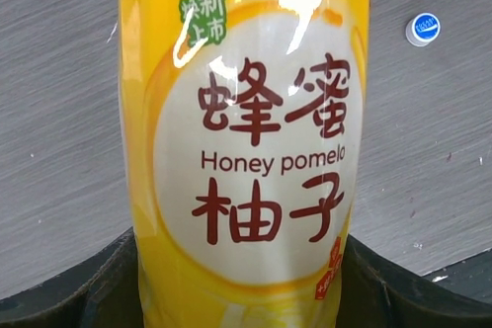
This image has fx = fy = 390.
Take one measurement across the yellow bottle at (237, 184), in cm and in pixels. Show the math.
Physical size ≈ 5.3 cm
Edges: (128, 184), (353, 184)
Apparent size = 353 - 128 = 225 px
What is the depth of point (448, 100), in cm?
41.4
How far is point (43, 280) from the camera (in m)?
0.431
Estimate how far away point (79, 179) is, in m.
0.422
